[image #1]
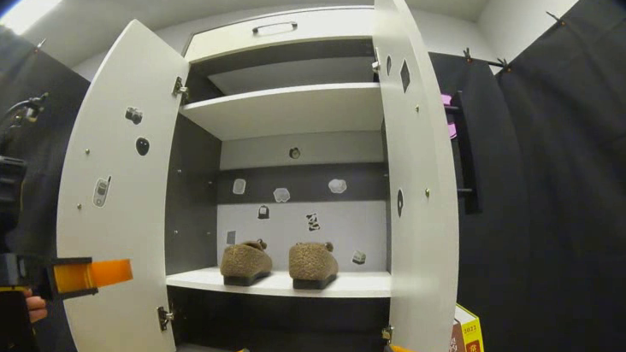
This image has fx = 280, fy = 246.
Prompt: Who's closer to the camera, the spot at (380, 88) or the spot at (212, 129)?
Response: The nearer one is the spot at (380, 88).

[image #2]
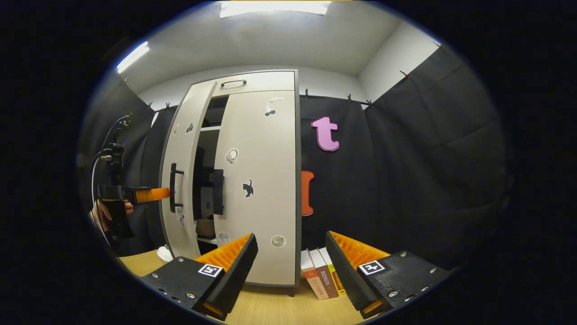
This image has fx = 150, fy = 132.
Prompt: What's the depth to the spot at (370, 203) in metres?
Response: Close to 0.777 m.

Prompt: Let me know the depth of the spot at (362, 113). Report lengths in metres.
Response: It's roughly 0.927 m from the lens.

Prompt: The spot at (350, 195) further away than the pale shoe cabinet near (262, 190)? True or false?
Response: True

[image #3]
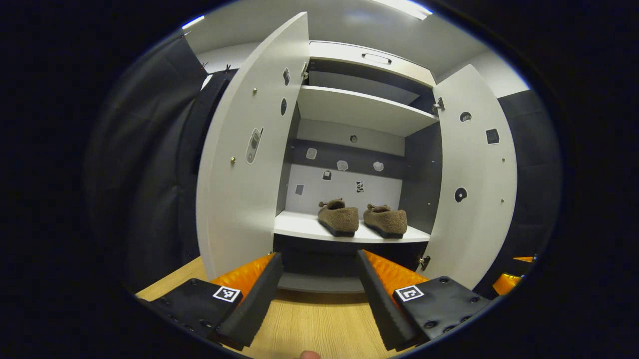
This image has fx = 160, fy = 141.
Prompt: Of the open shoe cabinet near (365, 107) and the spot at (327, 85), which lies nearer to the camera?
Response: I'd say the open shoe cabinet near (365, 107).

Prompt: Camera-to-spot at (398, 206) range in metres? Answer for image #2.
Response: It's 0.630 m away.

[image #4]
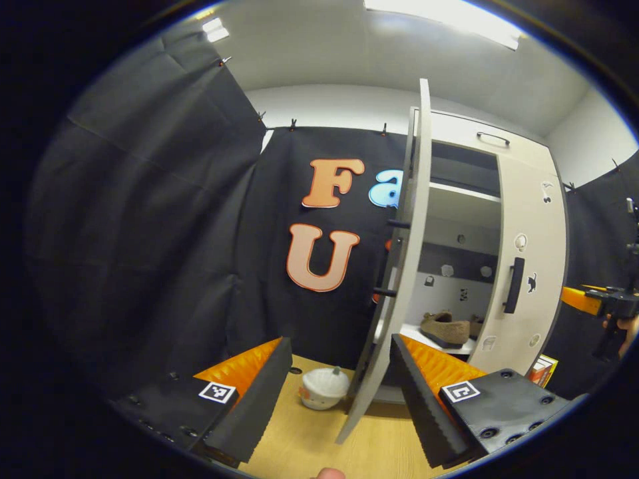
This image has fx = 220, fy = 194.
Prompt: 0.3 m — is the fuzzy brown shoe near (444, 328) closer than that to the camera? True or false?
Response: False

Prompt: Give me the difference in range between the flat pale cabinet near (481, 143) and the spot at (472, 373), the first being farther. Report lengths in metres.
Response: My estimate is 0.375 m.

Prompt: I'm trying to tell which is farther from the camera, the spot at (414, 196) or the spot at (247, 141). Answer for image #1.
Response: That's the spot at (247, 141).

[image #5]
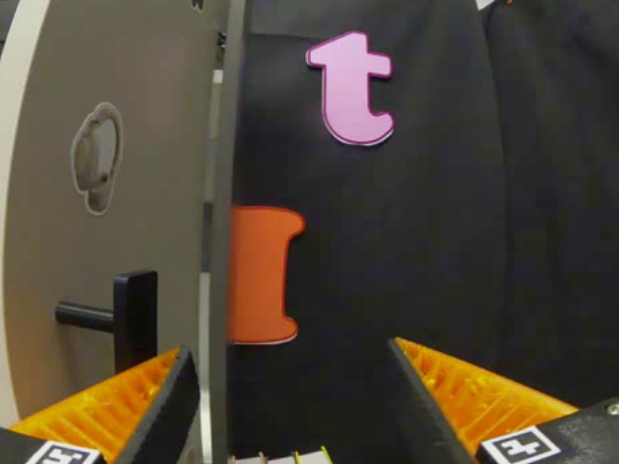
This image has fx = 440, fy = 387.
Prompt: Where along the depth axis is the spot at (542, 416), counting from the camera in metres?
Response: I'd say 0.091 m.

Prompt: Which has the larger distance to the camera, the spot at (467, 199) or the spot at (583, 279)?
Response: That would be the spot at (467, 199).

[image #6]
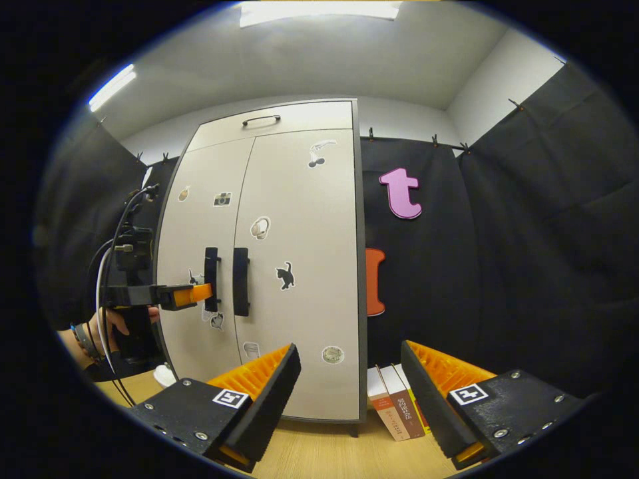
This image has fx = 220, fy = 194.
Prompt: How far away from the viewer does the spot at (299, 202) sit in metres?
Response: Maybe 0.376 m.

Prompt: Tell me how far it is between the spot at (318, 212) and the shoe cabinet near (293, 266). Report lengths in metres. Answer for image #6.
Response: The distance is about 0.113 m.

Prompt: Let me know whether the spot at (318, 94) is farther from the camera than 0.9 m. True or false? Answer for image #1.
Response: False

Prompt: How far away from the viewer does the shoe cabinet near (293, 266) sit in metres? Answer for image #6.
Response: Roughly 0.345 m from the viewpoint.

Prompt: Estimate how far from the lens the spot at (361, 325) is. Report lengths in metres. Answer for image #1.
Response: Its depth is about 0.635 m.

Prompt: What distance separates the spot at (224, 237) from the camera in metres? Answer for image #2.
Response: 0.307 m, roughly.

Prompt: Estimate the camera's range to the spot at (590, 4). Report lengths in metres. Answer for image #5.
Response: Somewhere near 0.598 m.

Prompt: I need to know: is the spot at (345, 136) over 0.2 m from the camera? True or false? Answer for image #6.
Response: True

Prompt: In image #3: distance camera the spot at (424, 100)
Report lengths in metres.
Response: I'd say 0.464 m.

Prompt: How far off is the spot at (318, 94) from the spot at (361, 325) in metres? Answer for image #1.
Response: They're about 0.675 m apart.

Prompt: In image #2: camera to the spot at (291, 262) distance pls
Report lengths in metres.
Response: The camera is 0.290 m from the spot at (291, 262).

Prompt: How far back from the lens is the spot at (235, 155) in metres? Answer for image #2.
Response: 0.363 m from the camera.

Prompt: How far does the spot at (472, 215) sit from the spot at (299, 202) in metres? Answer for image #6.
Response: About 0.831 m apart.

